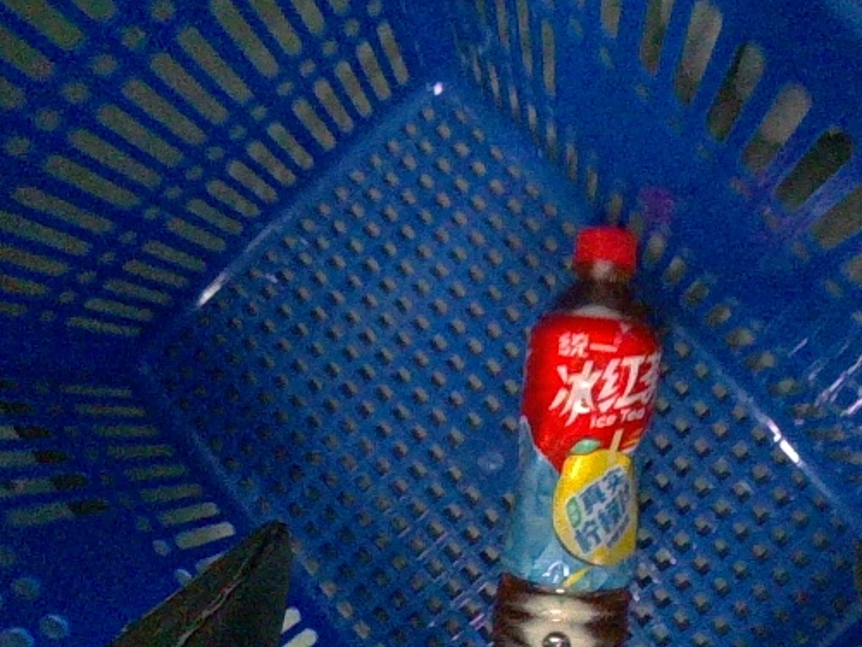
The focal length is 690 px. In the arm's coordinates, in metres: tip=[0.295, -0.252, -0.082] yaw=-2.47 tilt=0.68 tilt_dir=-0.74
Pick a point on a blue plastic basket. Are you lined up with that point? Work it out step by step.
Blue plastic basket: at (306, 370)
Going straight down, the gripper lands at: (584, 514)
Offset right in the image: about -0.156 m
Offset up in the image: about 0.075 m
Image right, in the arm's axes = (cos(yaw), sin(yaw)) = (cos(-2.47), sin(-2.47)) = (-0.783, -0.622)
Image up, in the arm's axes = (-sin(yaw), cos(yaw)) = (0.622, -0.783)
Move = offset right * image right + offset up * image up = -0.156 * (-0.783, -0.622) + 0.075 * (0.622, -0.783) = (0.169, 0.038) m
Goal = tip + move = (0.295, -0.252) + (0.169, 0.038) = (0.464, -0.214) m
Length of the move = sqrt(0.169^2 + 0.038^2) = 0.173 m
Lined up (within 0.02 m)? 0.173 >= 0.02, so no
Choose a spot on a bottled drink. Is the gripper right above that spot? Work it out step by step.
Bottled drink: at (583, 444)
Going straight down, the gripper lands at: (584, 514)
Offset right in the image: about -0.001 m
Offset up in the image: about 0.031 m
Image right, in the arm's axes = (cos(yaw), sin(yaw)) = (cos(-2.47), sin(-2.47)) = (-0.783, -0.622)
Image up, in the arm's axes = (-sin(yaw), cos(yaw)) = (0.622, -0.783)
Move = offset right * image right + offset up * image up = -0.001 * (-0.783, -0.622) + 0.031 * (0.622, -0.783) = (0.020, -0.024) m
Goal = tip + move = (0.295, -0.252) + (0.020, -0.024) = (0.315, -0.276) m
Length of the move = sqrt(0.020^2 + (-0.024)^2) = 0.031 m
Lined up (within 0.02 m)? 0.031 >= 0.02, so no
